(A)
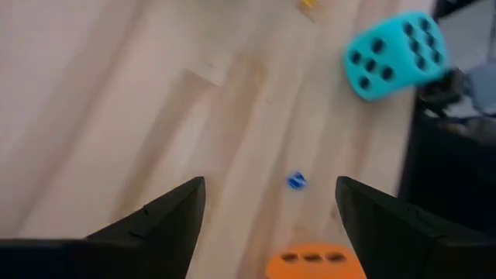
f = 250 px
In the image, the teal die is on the right.
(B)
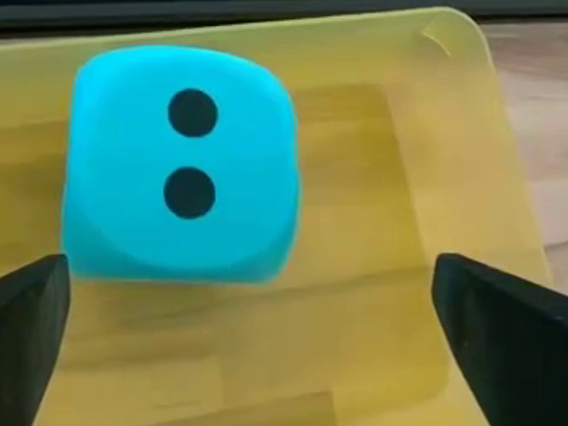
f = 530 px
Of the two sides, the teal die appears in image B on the left.
